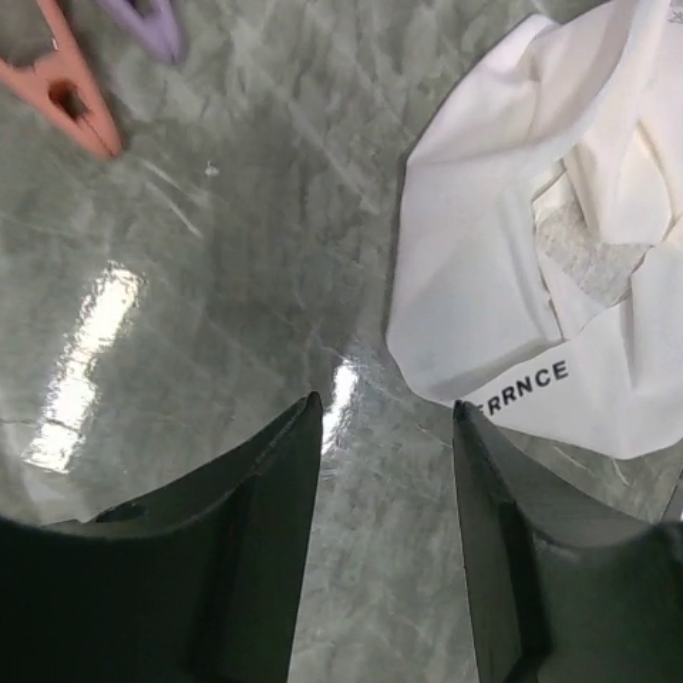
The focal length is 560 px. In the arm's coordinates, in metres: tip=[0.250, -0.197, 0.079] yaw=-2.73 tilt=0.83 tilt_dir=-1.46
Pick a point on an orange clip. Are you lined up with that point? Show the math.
Orange clip: pixel (49, 84)
Where the gripper would land if it went straight down: (340, 374)
Offset right in the picture ≈ -0.089 m
Offset up in the picture ≈ 0.089 m
Picture right, in the arm's axes = (cos(yaw), sin(yaw)) = (cos(-2.73), sin(-2.73)) = (-0.916, -0.400)
Picture up, in the arm's axes = (-sin(yaw), cos(yaw)) = (0.400, -0.916)
Move = offset right × picture right + offset up × picture up = -0.089 × (-0.916, -0.400) + 0.089 × (0.400, -0.916) = (0.117, -0.046) m
New position = tip + move = (0.250, -0.197) + (0.117, -0.046) = (0.367, -0.243) m
Distance to move = √(0.117² + (-0.046)²) = 0.126 m
Lined up (within 0.02 m)? 0.126 ≥ 0.02, so no
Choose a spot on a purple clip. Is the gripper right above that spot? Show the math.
Purple clip: pixel (157, 29)
Where the gripper would land if it went straight down: (340, 374)
Offset right in the picture ≈ -0.060 m
Offset up in the picture ≈ 0.109 m
Picture right, in the arm's axes = (cos(yaw), sin(yaw)) = (cos(-2.73), sin(-2.73)) = (-0.916, -0.400)
Picture up, in the arm's axes = (-sin(yaw), cos(yaw)) = (0.400, -0.916)
Move = offset right × picture right + offset up × picture up = -0.060 × (-0.916, -0.400) + 0.109 × (0.400, -0.916) = (0.099, -0.076) m
New position = tip + move = (0.250, -0.197) + (0.099, -0.076) = (0.349, -0.273) m
Distance to move = √(0.099² + (-0.076)²) = 0.125 m
Lined up (within 0.02 m)? 0.125 ≥ 0.02, so no
